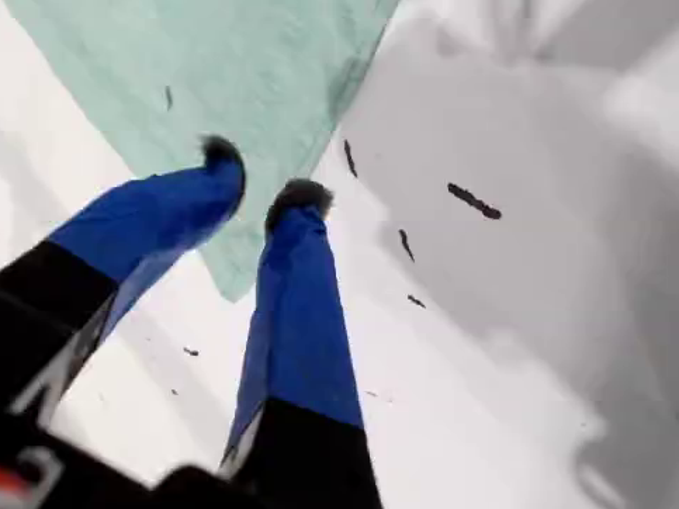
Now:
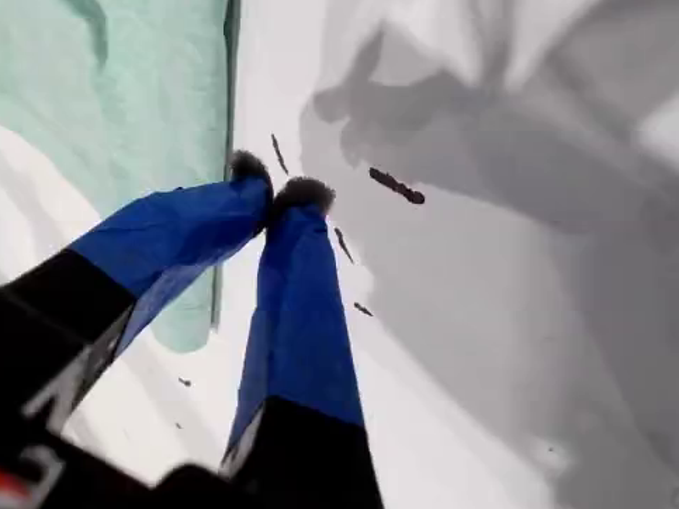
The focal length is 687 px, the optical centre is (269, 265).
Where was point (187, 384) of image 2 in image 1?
[193, 354]
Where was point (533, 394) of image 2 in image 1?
[576, 380]
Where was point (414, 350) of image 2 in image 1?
[462, 338]
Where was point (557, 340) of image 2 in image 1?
[607, 340]
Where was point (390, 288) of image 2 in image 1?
[449, 285]
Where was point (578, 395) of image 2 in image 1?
[618, 383]
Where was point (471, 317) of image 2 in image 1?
[528, 315]
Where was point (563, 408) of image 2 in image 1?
[601, 392]
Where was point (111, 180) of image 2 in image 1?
[144, 158]
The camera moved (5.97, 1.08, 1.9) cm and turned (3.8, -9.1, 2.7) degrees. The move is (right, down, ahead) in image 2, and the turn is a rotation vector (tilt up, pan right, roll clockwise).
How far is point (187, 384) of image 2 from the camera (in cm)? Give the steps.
Match in image 1: (193, 354)
Lens distortion: small
With the camera's turn undone = (193, 354) rotated by (-3.8, 9.1, -2.7) degrees = (308, 401)
Parallax in x = 308 − 187 = 121 px
Pixels from centre = 308 − 269 = 39 px
Depth = (focal length × move right − pixels from centre × move ahead) / parallax = (687 × 5.97 − 39 × 1.9) / 121 = (4101.39 − 74.1) / 121 = 4027.29 / 121 = 33.3 cm
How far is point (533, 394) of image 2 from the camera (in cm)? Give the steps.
Match in image 1: (576, 380)
Lens distortion: small
With the camera's turn undone = (576, 380) rotated by (-3.8, 9.1, -2.7) degrees = (731, 421)
Parallax in x = 731 − 533 = 198 px
Pixels from centre = 731 − 269 = 462 px
Depth = (focal length × move right − pixels from centre × move ahead) / parallax = (687 × 5.97 − 462 × 1.9) / 198 = (4101.39 − 877.8) / 198 = 3223.59 / 198 = 16.3 cm
